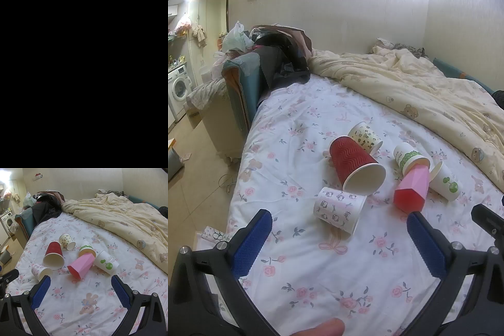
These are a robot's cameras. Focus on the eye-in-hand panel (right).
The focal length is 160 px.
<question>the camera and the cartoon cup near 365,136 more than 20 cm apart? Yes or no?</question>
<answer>Yes</answer>
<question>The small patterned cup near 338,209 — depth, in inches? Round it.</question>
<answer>It's about 9 in away.</answer>
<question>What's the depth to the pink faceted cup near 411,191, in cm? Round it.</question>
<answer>About 26 cm from the camera.</answer>
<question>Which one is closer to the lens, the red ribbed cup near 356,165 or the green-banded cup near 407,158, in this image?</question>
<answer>It's the red ribbed cup.</answer>
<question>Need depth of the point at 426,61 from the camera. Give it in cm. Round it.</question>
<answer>That's 93 cm.</answer>
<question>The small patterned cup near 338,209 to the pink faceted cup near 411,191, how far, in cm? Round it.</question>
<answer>14 cm or so.</answer>
